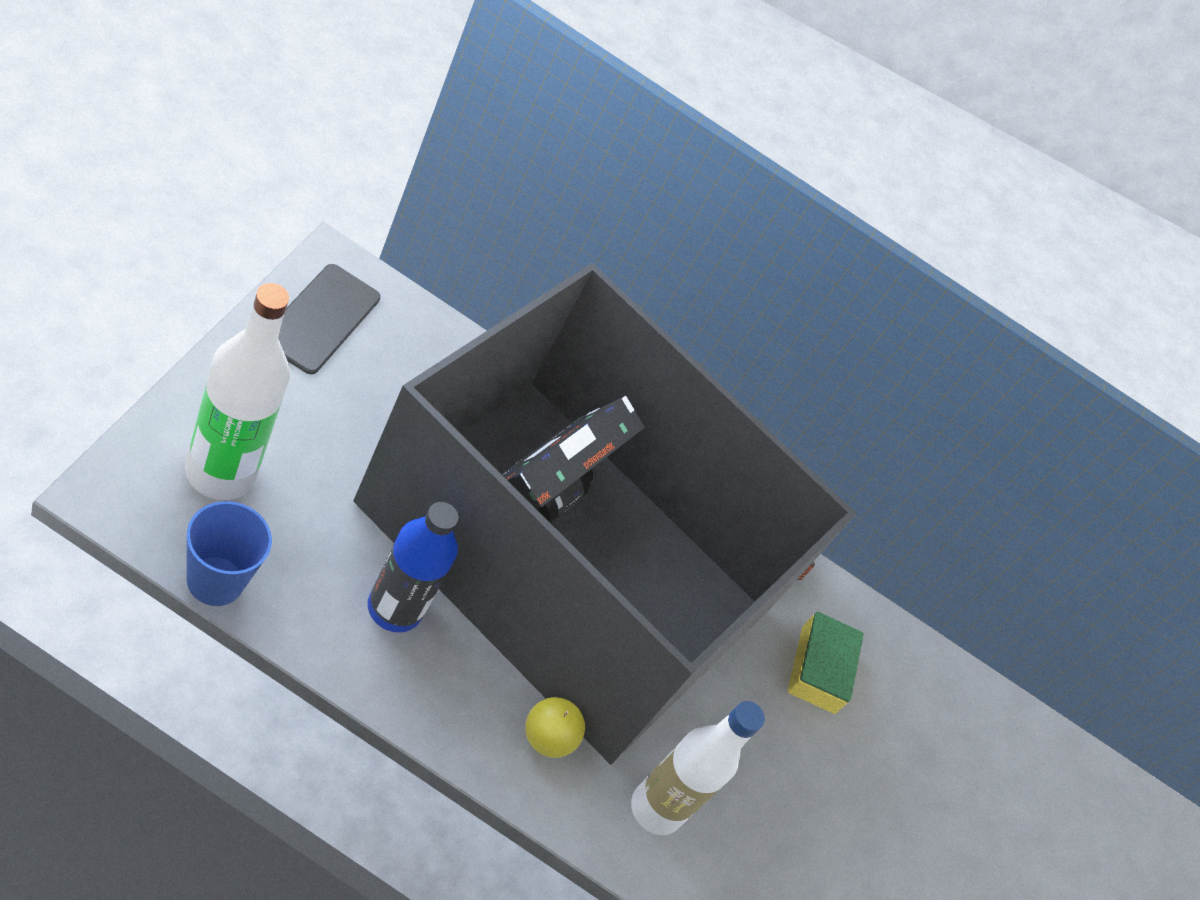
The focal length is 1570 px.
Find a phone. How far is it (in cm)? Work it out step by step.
Location: (324, 317)
Edge pixels: (298, 296), (346, 338)
Apparent size = √((346 − 298)² + (338 − 296)²) = 64 px
Actual size ≈ 7.7 cm
Depth = focal length × actual size / apparent size = 1570 × 7.7 / 64 = 188.9 cm
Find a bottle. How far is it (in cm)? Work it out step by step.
Location: (240, 402)
Edge pixels: (207, 379), (280, 403)
Apparent size = √((280 − 207)² + (403 − 379)²) = 77 px
Actual size ≈ 7.3 cm
Depth = focal length × actual size / apparent size = 1570 × 7.3 / 77 = 148.8 cm
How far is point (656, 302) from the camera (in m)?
2.175
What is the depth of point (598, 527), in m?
1.809
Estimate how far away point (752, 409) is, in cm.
222.5
